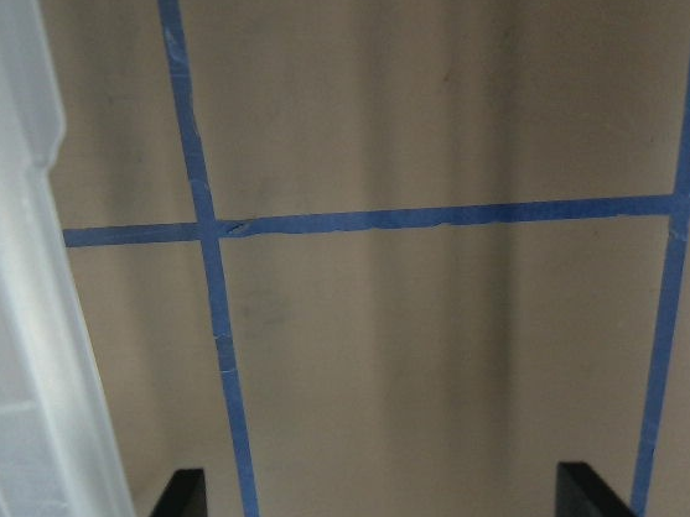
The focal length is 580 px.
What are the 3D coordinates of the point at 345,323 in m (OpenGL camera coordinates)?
(0.000, -0.036, -0.315)

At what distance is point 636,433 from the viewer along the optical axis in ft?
1.09

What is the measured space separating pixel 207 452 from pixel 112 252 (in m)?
0.13

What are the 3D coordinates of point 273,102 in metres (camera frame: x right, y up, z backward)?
(-0.034, 0.075, -0.276)

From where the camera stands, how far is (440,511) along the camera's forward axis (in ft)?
1.17

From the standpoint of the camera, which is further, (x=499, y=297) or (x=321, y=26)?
(x=499, y=297)

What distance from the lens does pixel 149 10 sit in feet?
0.87

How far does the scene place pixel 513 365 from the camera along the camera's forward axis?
320 mm

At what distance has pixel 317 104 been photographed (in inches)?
10.87

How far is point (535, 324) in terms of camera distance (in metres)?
0.31

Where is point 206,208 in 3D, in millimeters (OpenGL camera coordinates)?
(-71, 26, -295)

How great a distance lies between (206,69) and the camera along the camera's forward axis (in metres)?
0.27

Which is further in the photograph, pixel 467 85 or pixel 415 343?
pixel 415 343

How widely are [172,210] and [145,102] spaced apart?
0.180 feet

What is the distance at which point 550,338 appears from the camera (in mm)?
313

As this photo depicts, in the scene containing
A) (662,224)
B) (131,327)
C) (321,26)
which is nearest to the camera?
(321,26)

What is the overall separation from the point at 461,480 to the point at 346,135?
0.22 meters

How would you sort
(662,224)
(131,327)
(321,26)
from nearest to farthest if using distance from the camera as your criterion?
(321,26) → (662,224) → (131,327)

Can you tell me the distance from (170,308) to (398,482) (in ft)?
0.57

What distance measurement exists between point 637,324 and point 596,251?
0.05 metres

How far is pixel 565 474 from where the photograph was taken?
0.453 ft

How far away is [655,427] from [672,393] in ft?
0.07

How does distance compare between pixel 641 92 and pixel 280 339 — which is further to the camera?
pixel 280 339
